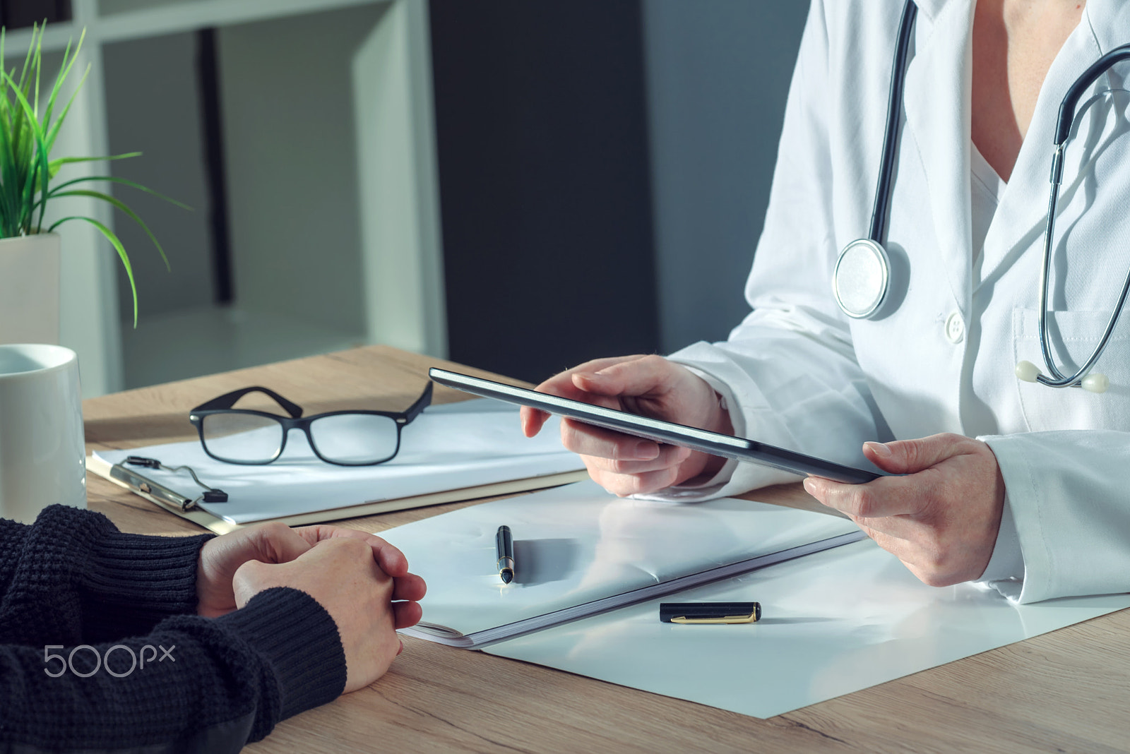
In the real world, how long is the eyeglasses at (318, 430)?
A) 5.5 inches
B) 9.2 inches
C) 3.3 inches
A
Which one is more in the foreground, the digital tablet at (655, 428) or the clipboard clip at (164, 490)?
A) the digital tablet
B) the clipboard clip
A
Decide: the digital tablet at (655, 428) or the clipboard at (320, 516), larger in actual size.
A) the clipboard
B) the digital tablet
A
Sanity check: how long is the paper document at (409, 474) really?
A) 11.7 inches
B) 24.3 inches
A
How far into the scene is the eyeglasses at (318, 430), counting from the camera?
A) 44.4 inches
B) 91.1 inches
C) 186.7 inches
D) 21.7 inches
A
